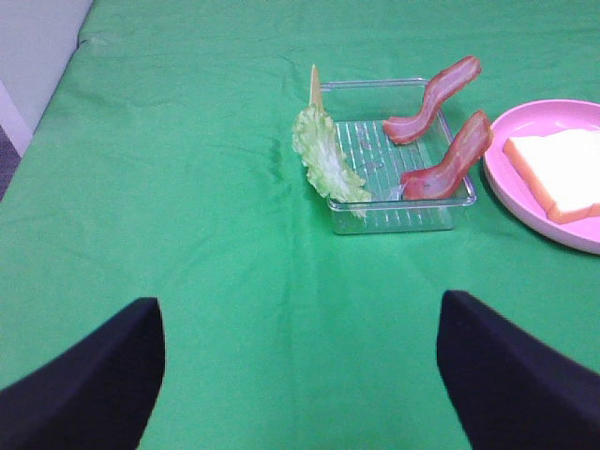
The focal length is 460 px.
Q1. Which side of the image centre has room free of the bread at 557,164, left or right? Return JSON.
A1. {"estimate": "left"}

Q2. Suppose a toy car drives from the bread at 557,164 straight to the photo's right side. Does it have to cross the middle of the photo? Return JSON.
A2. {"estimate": "no"}

